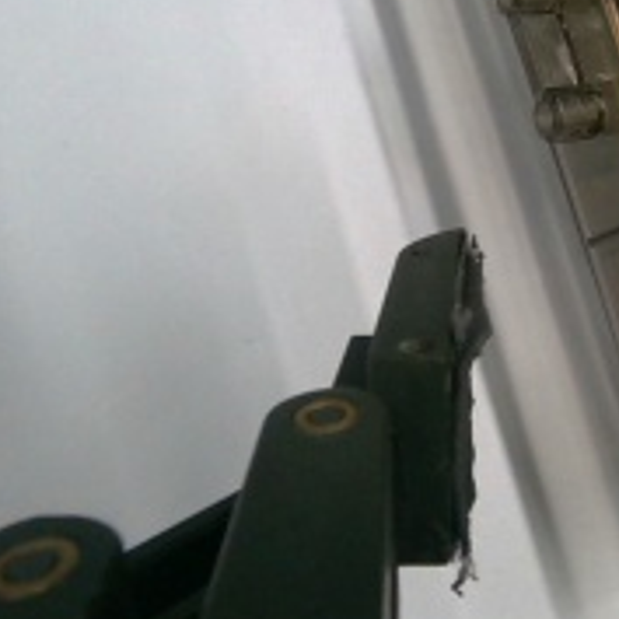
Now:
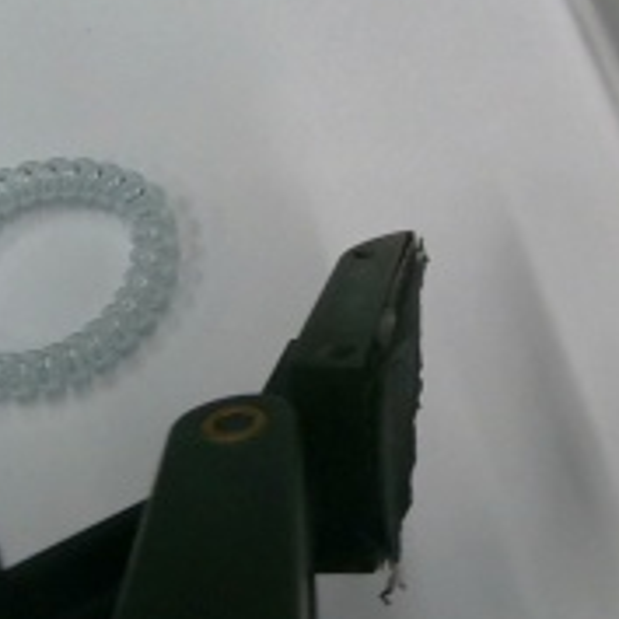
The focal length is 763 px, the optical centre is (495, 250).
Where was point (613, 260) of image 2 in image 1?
[135, 452]
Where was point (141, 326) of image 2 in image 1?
out of view
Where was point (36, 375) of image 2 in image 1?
out of view
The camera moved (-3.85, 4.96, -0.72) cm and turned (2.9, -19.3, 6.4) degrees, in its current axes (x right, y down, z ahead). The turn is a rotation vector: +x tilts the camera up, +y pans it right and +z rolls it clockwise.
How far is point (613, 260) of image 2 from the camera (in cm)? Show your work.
Match in image 1: (135, 452)
Lens distortion: small
With the camera's turn undone = (135, 452) rotated by (-2.9, 19.3, -6.4) degrees = (436, 497)
Disparity in y = 497 - 260 = 237 px
Pixels from centre = 497 - 250 = 247 px
Depth = (focal length · move down - pixels from centre · move ahead) / disparity = (763 · 4.96 - 247 · (-0.72)) / 237 = (3784.48 - (-177.84)) / 237 = 3962.32 / 237 = 16.7 cm
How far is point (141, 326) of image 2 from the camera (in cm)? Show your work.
Match in image 1: out of view, so can't triangulate
Estimated depth ≈ 15.3 cm
